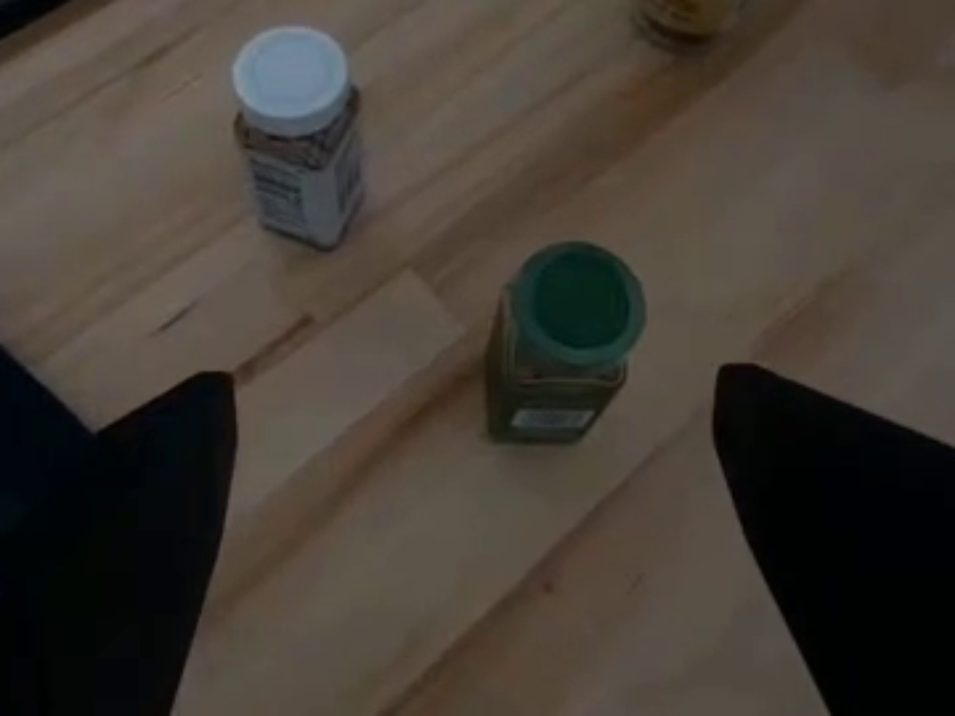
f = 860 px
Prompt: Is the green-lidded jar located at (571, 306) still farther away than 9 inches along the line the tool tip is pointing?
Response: No

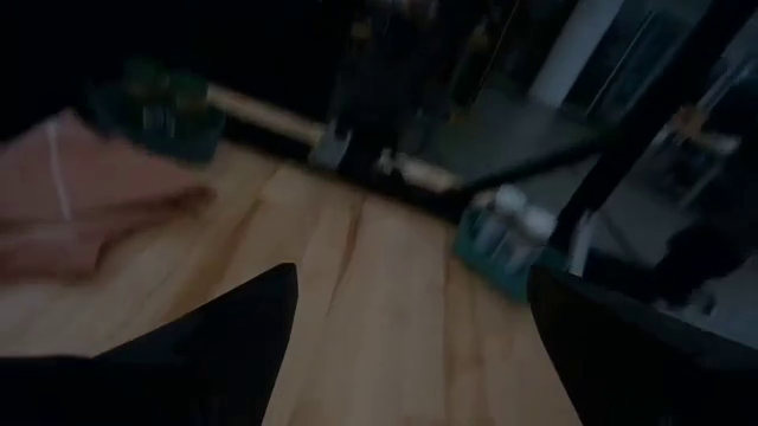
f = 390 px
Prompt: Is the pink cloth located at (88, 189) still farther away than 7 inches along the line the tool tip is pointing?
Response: Yes

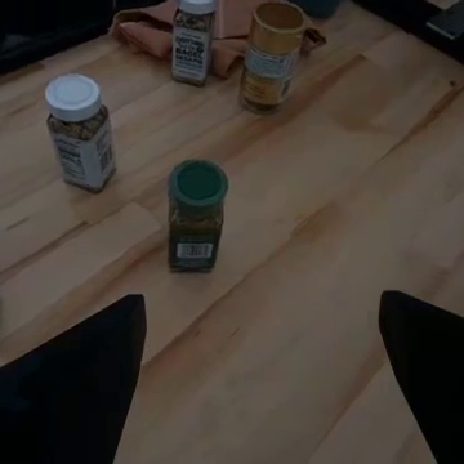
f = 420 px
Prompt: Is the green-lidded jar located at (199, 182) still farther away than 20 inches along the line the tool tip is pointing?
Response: No

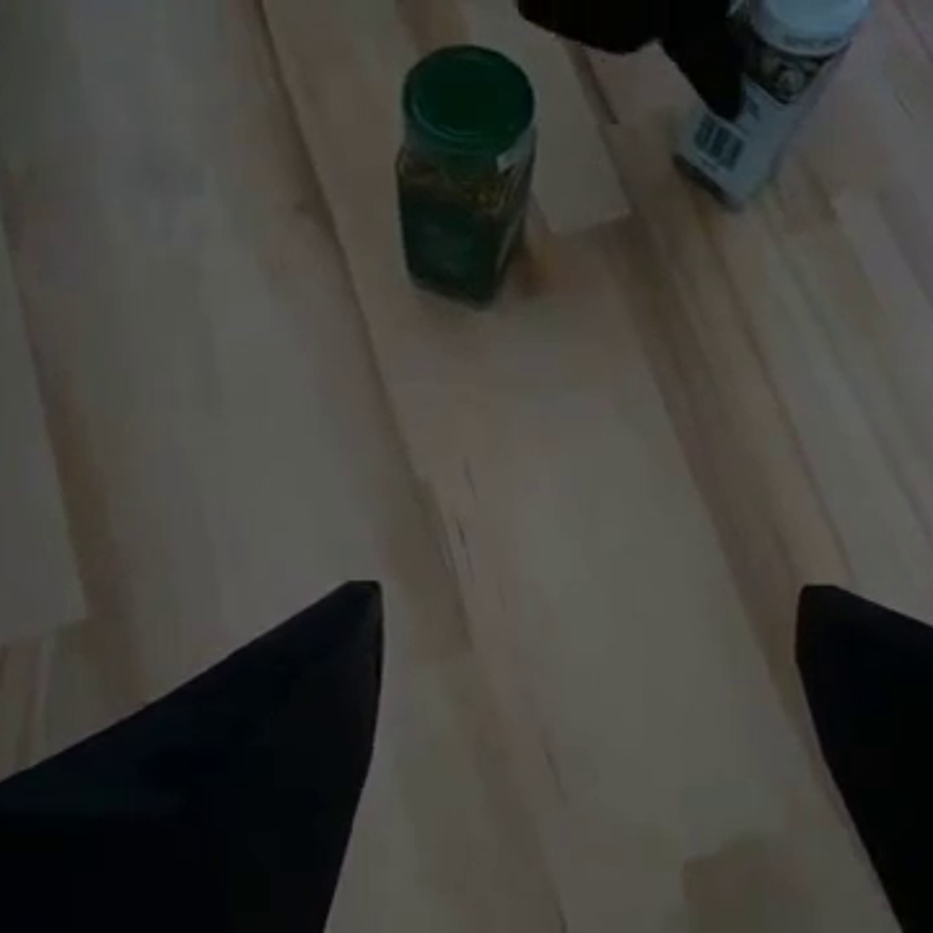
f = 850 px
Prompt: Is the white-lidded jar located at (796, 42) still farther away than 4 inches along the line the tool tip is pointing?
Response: Yes

